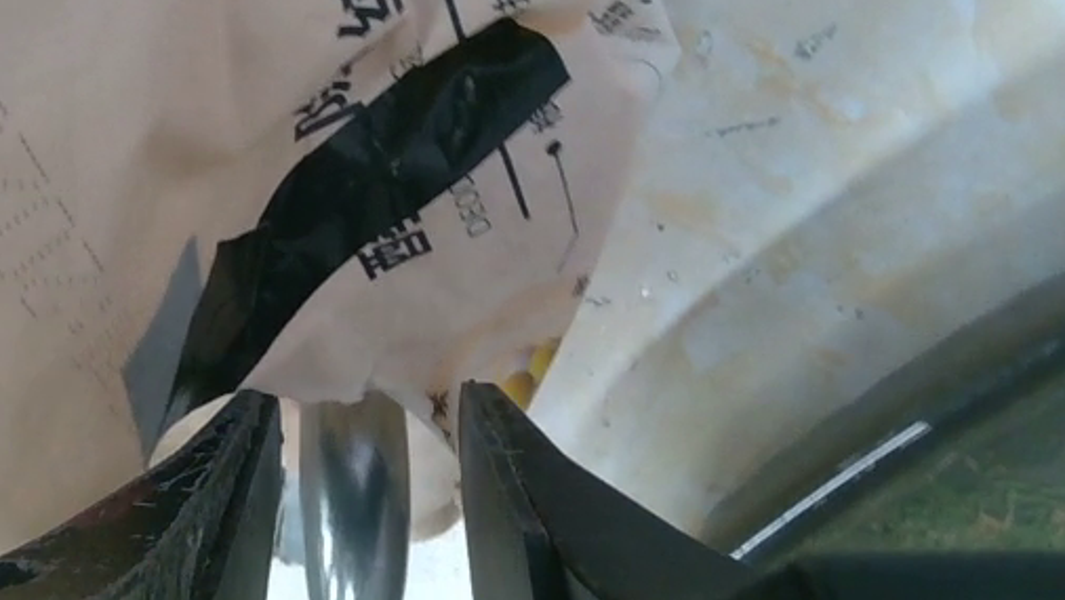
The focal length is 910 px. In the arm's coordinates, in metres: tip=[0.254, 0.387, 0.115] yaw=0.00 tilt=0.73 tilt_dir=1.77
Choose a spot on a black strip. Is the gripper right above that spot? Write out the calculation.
Black strip: at (440, 121)
Where the gripper would land: (380, 395)
Offset right in the image ≈ 0.011 m
Offset up in the image ≈ 0.045 m
Image right, in the arm's axes = (cos(yaw), sin(yaw)) = (cos(0.00), sin(0.00)) = (1.000, 0.000)
Image up, in the arm's axes = (-sin(yaw), cos(yaw)) = (0.000, 1.000)
Move = offset right · image right + offset up · image up = 0.011 · (1.000, 0.000) + 0.045 · (0.000, 1.000) = (0.011, 0.045) m
Target = tip + move = (0.254, 0.387) + (0.011, 0.045) = (0.265, 0.432) m
Distance to move = √(0.011² + 0.045²) = 0.046 m
Lined up (within 0.02 m)? 0.046 ≥ 0.02, so no
